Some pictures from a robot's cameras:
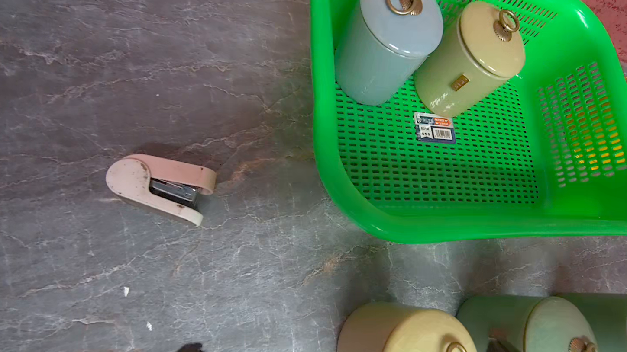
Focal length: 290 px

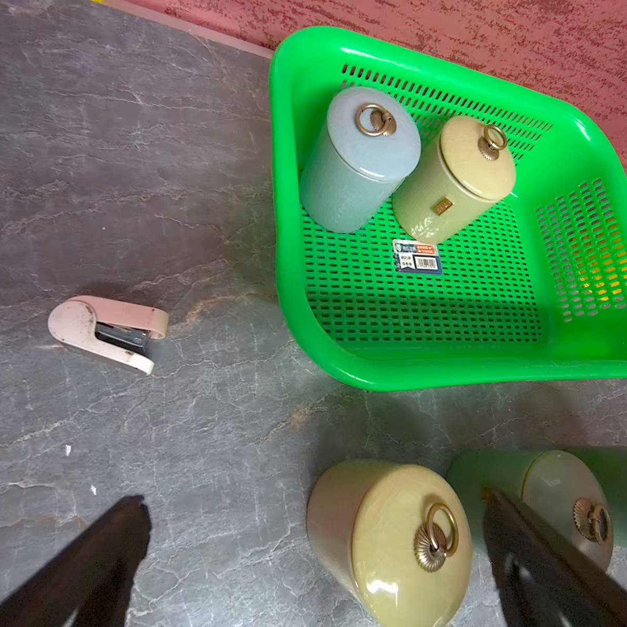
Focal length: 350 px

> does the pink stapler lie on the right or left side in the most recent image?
Left.
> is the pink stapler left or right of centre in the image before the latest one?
Left.
